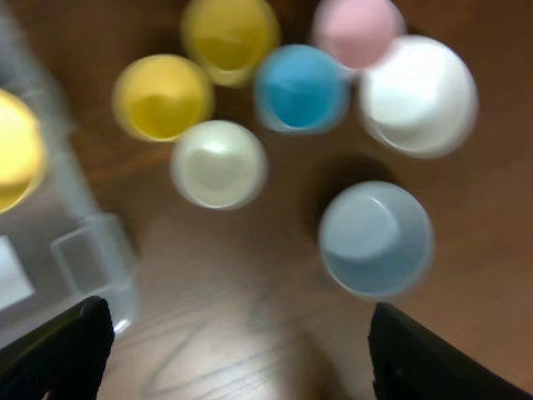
Tool tip moves 40 cm along its heading. Still short of the light blue bowl at column 375, row 235 afterwards? Return a boolean.
false
Before grasping the container at column 50, row 246, should you move the gripper right? Return a boolean.
false
How far laterally do the gripper fingers have to travel to be aligned with the light blue bowl at column 375, row 235? Answer in cm. No need to be exact. Leave out the unit. Count right as positive.
16
How far must I push the gripper forward so the fingertips line up with the container at column 50, row 246? Answer in cm. No need to be exact. Leave out the unit.
26
